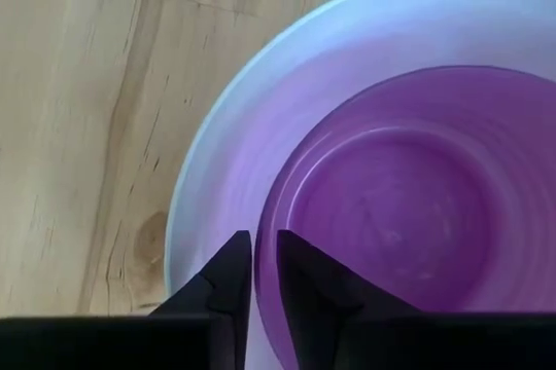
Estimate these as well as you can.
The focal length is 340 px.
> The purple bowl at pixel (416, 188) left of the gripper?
No
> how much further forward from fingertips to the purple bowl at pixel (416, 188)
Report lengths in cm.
2.7
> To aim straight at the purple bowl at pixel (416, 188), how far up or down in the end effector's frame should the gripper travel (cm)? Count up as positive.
0.9
